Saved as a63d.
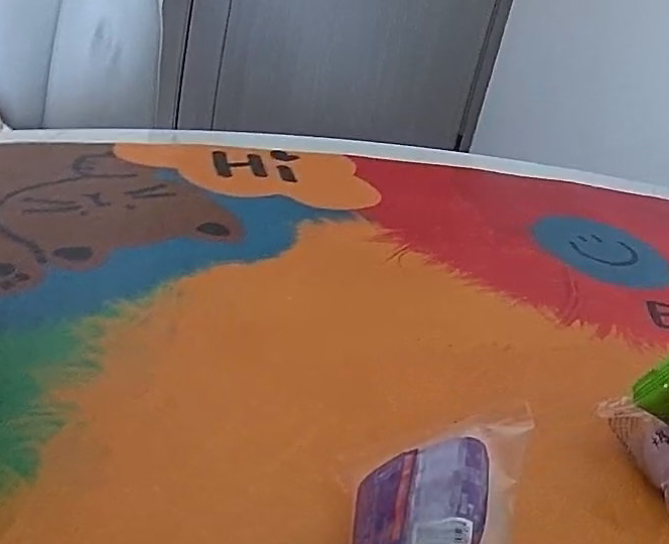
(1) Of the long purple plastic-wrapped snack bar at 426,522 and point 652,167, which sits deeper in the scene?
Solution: Point 652,167 is farther.
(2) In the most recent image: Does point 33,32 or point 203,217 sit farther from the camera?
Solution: That would be point 33,32.
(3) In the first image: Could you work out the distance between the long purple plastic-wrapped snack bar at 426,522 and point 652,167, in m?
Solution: Estimated: 1.279 m.
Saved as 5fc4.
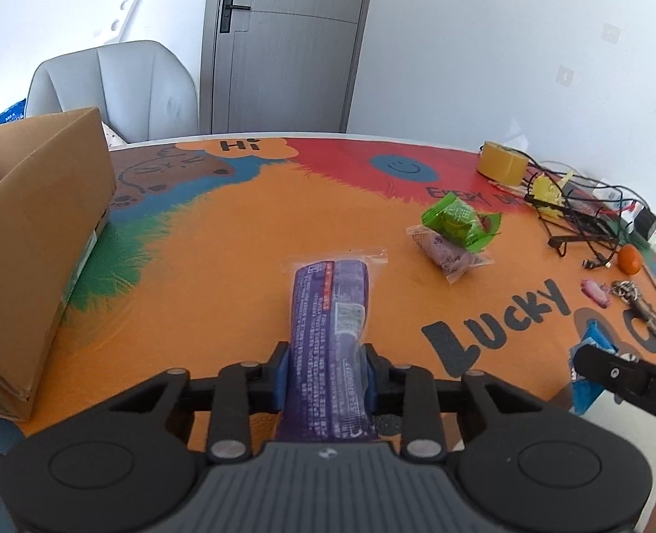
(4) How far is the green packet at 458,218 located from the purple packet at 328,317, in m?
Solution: Around 0.139 m.
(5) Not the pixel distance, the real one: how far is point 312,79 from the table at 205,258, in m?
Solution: approx 1.784 m
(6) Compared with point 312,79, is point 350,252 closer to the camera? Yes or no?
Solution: yes
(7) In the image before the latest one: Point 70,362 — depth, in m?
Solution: Roughly 0.269 m from the viewpoint.
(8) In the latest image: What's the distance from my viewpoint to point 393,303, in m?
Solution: It's about 0.216 m away.
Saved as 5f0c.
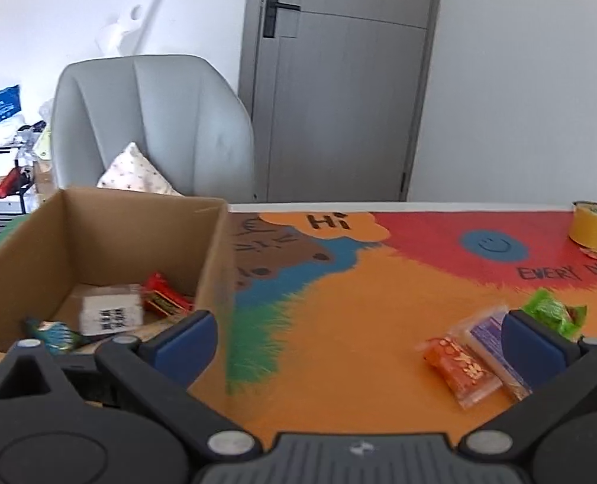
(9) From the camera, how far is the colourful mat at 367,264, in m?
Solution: The colourful mat at 367,264 sits about 0.476 m away.
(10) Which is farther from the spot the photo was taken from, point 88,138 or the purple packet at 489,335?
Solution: Point 88,138 is further.
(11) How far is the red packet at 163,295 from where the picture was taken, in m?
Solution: About 0.349 m from the camera.
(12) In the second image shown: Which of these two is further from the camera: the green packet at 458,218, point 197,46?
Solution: My answer is point 197,46.
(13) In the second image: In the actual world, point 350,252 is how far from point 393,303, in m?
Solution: approx 0.058 m
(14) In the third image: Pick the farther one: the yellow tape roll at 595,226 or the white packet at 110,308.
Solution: That would be the yellow tape roll.
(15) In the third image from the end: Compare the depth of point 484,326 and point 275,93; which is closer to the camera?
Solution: It looks like point 484,326 is nearer.
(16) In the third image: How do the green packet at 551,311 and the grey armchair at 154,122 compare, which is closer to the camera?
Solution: The green packet, by the look of it.
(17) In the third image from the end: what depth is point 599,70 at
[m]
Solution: Maybe 1.451 m.
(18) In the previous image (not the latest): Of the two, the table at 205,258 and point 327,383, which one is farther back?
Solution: The table at 205,258 sits farther back.
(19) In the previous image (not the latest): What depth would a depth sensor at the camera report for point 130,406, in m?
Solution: It's roughly 0.074 m from the lens.
